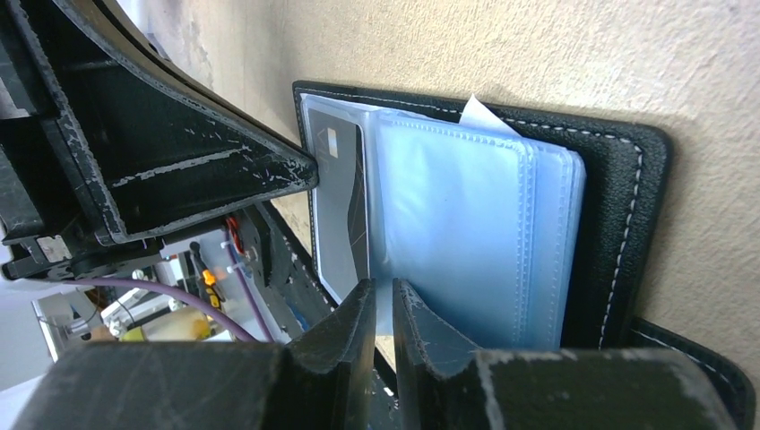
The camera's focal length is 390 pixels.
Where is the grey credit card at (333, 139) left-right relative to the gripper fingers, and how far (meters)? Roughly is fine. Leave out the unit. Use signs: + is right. -0.02
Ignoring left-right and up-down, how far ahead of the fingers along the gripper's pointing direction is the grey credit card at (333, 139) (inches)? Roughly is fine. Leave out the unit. 2
